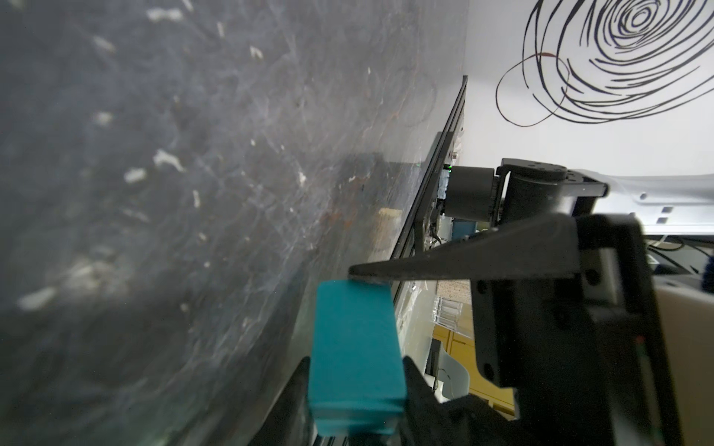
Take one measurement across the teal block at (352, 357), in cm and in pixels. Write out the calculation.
Actual size ~ 2.9 cm
Edge pixels: (310, 359), (401, 356)
Apparent size = sqrt((401 - 310)**2 + (359 - 356)**2) = 91 px
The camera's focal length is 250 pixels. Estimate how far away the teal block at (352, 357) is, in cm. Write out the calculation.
Distance = focal length * actual size / apparent size = 250 * 2.9 / 91 = 8.0 cm
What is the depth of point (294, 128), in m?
0.08
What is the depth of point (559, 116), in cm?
48.7
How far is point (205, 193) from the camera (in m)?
0.06
